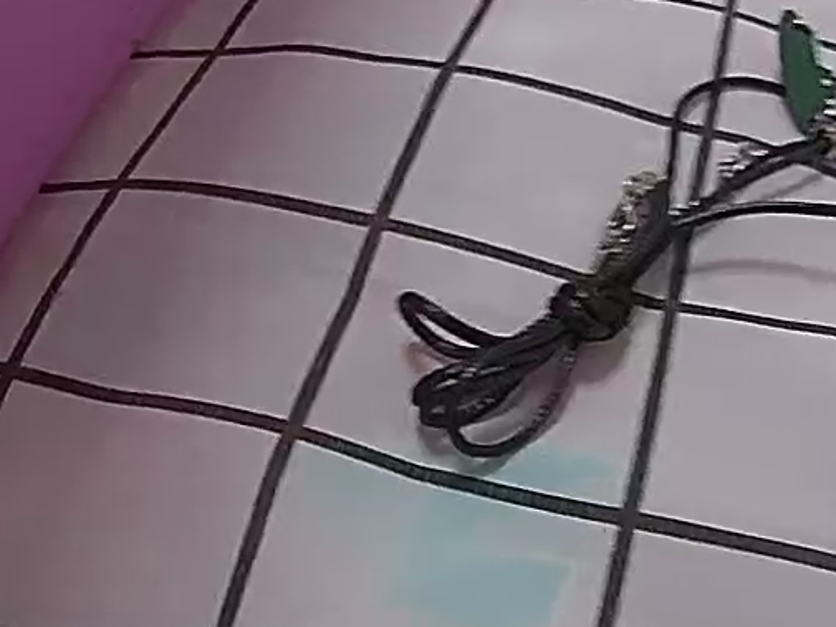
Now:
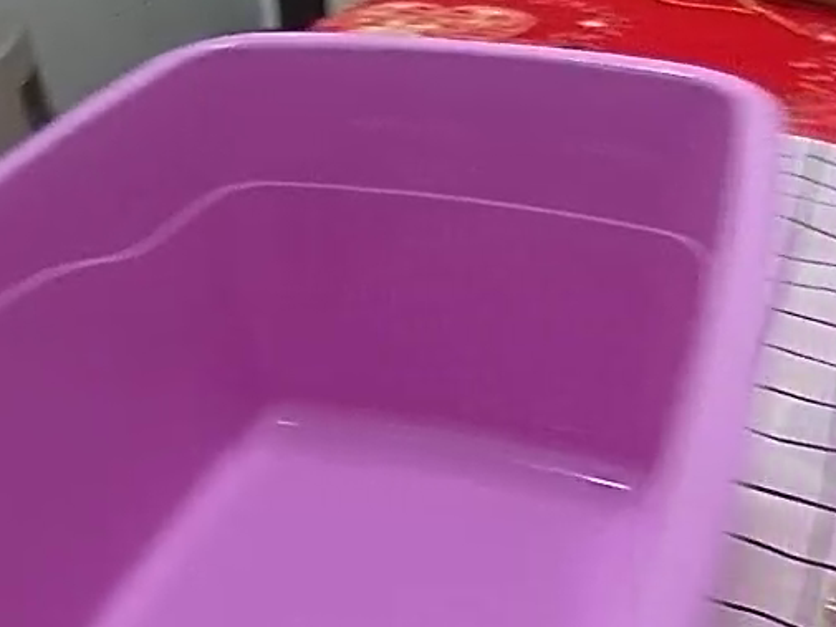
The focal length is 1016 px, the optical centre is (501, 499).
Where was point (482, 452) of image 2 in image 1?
out of view
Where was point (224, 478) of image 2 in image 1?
out of view
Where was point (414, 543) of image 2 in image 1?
out of view
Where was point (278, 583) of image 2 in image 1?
out of view
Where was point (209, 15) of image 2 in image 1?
out of view
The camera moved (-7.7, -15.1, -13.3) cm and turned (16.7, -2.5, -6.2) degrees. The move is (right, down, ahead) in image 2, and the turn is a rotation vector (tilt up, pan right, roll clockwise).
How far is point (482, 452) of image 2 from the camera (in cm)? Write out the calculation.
Match in image 1: out of view, so can't triangulate
Estimated depth ≈ 46.5 cm
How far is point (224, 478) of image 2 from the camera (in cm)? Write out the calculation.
Match in image 1: out of view, so can't triangulate
Estimated depth ≈ 45.2 cm
